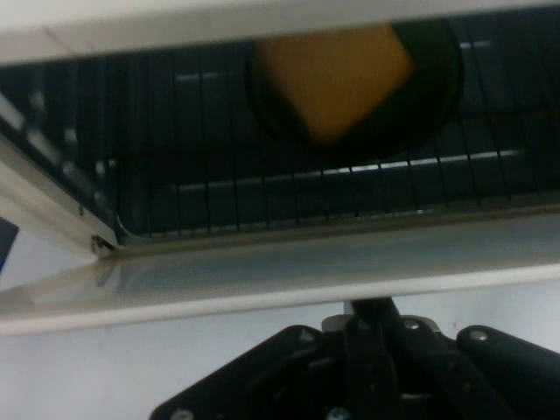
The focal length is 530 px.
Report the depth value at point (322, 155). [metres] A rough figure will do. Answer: 0.40
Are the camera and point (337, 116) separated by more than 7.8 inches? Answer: yes
